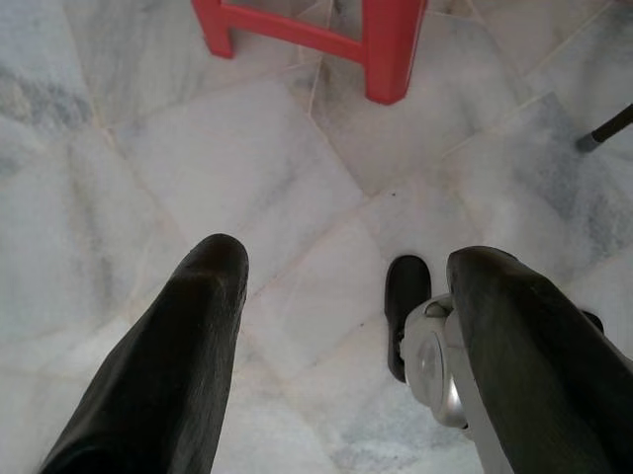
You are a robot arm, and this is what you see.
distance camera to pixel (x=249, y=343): 63.7 cm.
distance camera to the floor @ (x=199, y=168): 64.8 cm.
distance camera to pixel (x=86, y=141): 66.4 cm.
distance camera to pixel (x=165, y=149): 65.3 cm.
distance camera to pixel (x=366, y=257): 62.8 cm.
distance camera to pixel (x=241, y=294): 9.8 cm.
